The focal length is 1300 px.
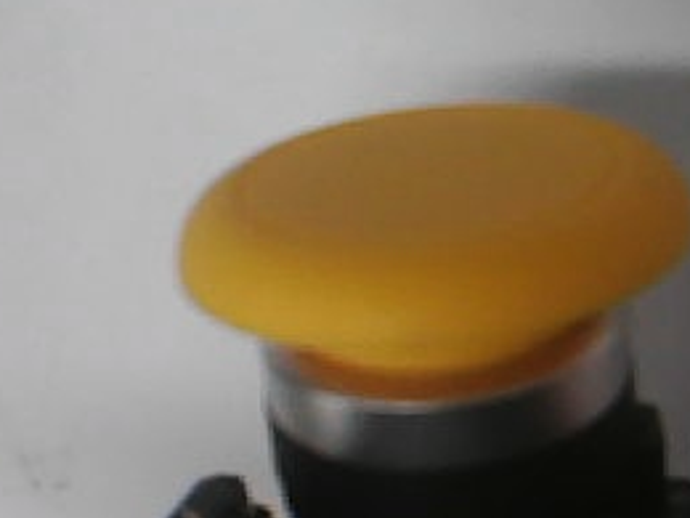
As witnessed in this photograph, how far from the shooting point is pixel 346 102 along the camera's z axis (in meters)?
0.15

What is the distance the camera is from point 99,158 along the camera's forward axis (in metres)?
0.17

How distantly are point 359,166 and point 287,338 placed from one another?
0.02 meters

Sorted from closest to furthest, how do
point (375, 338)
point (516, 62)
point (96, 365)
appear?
point (375, 338)
point (516, 62)
point (96, 365)

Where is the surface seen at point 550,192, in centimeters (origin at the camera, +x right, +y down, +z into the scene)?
(1.6, -0.5, 9.8)

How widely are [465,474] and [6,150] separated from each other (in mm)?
94

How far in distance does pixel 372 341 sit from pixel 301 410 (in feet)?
0.04

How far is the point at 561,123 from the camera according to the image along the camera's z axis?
109mm

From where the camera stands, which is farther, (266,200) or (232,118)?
(232,118)

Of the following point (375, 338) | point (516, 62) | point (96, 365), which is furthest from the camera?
point (96, 365)

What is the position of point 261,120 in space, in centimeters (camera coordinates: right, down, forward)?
(-1.0, -1.6, 15.6)

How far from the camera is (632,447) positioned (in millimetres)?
104

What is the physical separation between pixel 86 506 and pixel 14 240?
0.04 metres

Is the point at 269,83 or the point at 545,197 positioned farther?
the point at 269,83

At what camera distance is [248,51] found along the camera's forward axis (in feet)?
0.51

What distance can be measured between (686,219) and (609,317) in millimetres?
10

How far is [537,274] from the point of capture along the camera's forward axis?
91 mm

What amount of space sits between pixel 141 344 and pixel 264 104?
0.04 meters

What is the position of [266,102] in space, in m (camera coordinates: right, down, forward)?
(-0.009, -0.019, 0.155)

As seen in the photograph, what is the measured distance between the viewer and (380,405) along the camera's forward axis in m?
0.10

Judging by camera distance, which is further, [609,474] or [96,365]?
[96,365]

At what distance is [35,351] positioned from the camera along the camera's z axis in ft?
0.57

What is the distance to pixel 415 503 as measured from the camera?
9.7 cm
